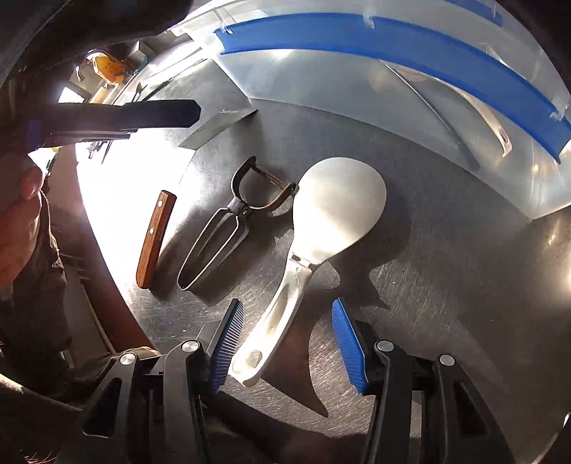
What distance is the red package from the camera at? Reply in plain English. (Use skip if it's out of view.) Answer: skip
Point (200, 244) is how far from the metal peeler at pixel (228, 228)? Reply in plain English. (Use skip if it's out of view.) Answer: Just about 39 mm.
